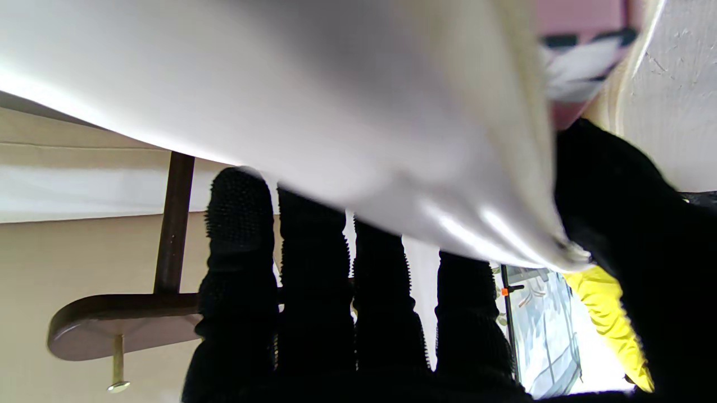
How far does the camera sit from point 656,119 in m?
0.28

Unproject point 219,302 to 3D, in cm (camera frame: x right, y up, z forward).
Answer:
(-3.8, -2.8, 8.6)

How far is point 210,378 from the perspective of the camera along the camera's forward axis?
7.9 centimetres

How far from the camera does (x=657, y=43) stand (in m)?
0.18

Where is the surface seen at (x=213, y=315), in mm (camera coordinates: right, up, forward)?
(-40, -31, 85)

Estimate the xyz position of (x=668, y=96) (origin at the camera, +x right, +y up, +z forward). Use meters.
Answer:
(0.250, 0.084, 0.236)

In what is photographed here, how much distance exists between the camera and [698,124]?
287mm

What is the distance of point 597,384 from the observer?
247.5 centimetres

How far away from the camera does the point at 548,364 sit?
6.673ft

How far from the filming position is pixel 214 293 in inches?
3.40

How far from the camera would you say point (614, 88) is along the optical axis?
0.739 ft

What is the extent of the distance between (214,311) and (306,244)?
0.101 ft

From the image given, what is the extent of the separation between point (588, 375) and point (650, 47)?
331.6 centimetres

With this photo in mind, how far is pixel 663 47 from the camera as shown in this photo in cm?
18.1
